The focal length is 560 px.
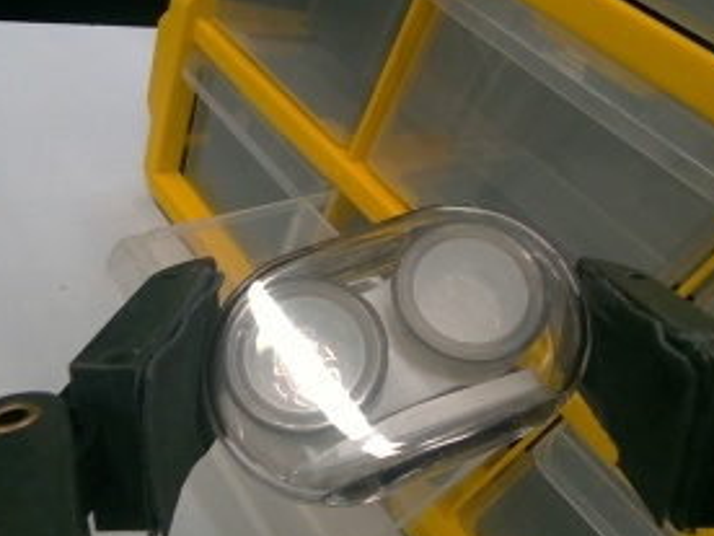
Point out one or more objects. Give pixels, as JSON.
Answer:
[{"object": "clear oval case", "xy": [402, 348]}]

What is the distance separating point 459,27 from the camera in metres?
0.183

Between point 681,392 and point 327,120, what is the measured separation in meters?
0.189

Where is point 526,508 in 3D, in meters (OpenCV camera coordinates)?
(0.063, 0.089, 0.210)

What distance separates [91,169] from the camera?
347 mm

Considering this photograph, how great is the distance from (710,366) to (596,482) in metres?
0.129

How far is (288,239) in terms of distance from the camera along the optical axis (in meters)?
0.227

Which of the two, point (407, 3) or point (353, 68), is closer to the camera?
point (407, 3)

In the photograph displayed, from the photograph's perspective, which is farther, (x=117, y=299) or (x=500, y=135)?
(x=117, y=299)

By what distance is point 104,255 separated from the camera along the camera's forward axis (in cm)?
30.2

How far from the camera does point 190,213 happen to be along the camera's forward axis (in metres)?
0.316

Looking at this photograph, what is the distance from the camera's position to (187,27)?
27.5 centimetres

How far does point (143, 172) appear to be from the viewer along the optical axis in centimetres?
36.2

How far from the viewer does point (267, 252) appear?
22.2cm

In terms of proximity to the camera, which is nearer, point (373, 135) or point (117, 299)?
point (373, 135)

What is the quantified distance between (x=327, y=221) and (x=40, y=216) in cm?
17.6

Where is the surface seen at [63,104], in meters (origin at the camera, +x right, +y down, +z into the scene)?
(-0.203, -0.113, 0.383)

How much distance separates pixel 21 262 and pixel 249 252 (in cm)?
14.2
